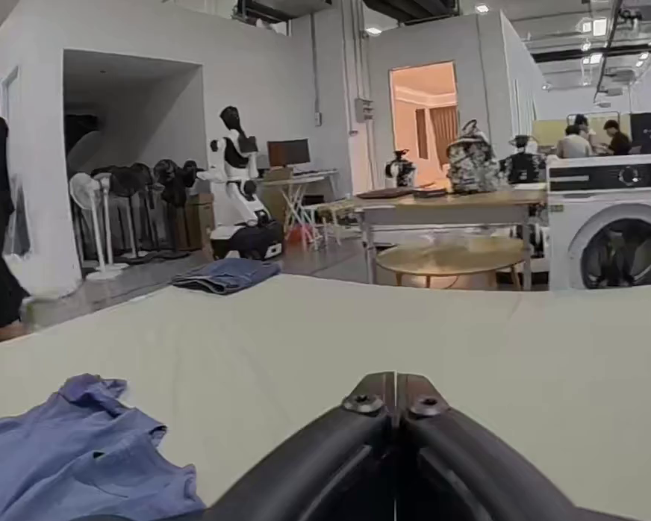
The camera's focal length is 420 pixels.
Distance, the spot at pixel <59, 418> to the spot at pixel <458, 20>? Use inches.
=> 270.5 in
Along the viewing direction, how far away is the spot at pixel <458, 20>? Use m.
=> 5.625 m
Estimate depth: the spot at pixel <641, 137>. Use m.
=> 5.931 m
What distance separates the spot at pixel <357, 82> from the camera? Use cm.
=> 641.1 cm
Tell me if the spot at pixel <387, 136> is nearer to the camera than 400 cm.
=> no
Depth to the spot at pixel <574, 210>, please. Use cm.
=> 130.6 cm
